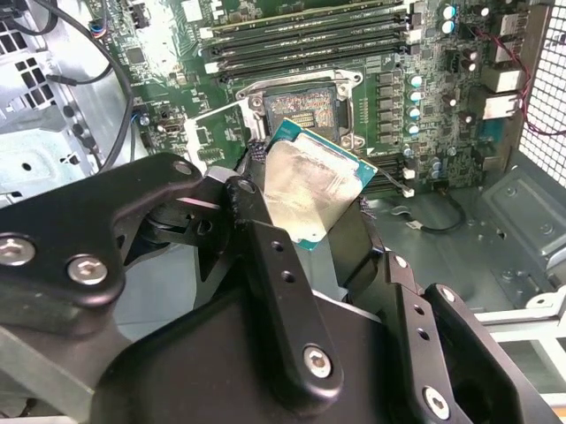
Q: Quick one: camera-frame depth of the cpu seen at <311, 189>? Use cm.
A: Somewhere near 14.6 cm.
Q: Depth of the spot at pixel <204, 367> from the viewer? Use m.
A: 0.059 m from the camera.
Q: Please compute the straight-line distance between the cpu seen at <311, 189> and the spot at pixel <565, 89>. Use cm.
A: Best guess: 18.7 cm.
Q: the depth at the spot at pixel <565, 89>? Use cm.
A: Depth: 21.3 cm.
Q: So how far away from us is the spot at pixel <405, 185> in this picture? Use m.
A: Roughly 0.319 m.
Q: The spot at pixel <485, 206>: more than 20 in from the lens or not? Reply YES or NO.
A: NO
